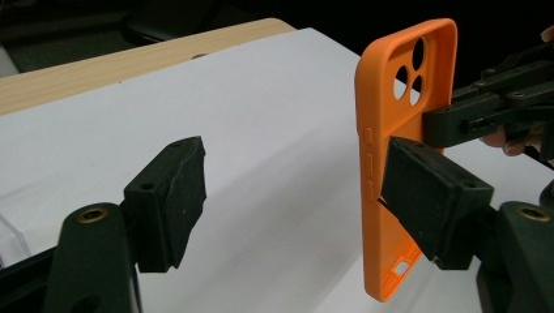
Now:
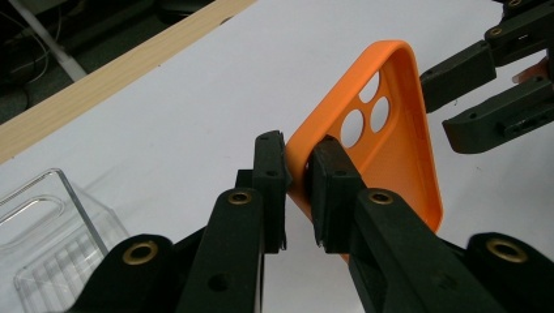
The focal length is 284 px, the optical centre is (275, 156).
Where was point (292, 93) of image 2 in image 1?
[254, 138]
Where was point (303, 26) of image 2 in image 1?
[273, 79]
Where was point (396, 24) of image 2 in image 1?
hidden
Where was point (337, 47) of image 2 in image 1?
[302, 105]
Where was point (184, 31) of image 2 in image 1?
[153, 56]
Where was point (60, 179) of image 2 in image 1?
out of view
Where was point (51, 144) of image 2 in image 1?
out of view
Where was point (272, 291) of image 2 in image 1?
out of view
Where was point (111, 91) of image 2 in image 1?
[55, 97]
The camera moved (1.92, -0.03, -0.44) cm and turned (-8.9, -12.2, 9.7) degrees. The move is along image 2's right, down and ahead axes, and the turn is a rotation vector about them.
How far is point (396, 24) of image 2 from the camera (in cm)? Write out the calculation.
Same point in image 1: hidden, so can't triangulate
Estimated depth ≈ 39.2 cm
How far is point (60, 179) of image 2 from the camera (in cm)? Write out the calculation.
Same point in image 1: out of view, so can't triangulate
Estimated depth ≈ 20.9 cm
